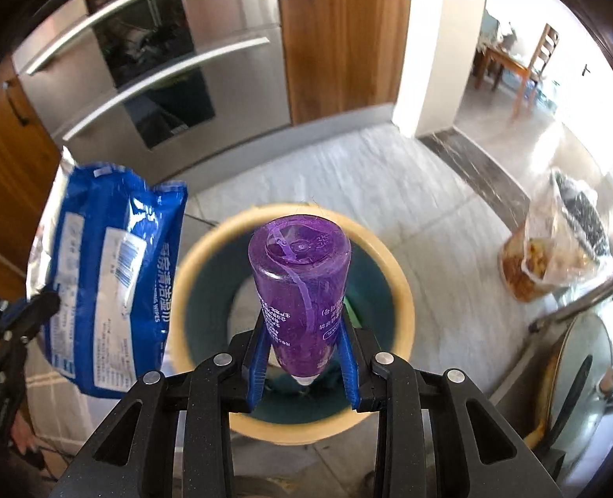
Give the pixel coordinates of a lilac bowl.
The camera can't see the lilac bowl from here.
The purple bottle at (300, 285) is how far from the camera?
69 mm
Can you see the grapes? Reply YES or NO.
NO
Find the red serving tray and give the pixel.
I can't spot any red serving tray.
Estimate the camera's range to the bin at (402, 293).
236 mm
